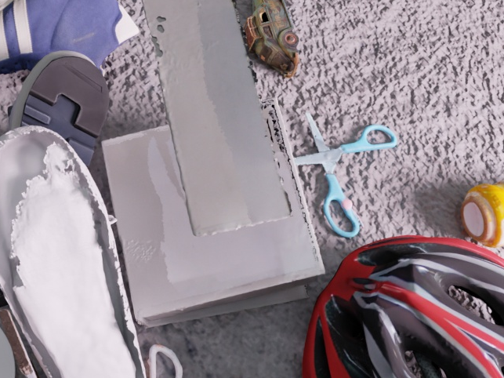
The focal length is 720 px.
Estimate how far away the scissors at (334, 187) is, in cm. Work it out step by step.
Opposite edges: (372, 124), (345, 238)
Real span across the view ≈ 11.7 cm
Span in the image = sqrt((372 - 345)^2 + (238 - 124)^2) = 117 px
Depth = focal length * real span / span in the image = 720 * 11.7 / 117 = 72.0 cm
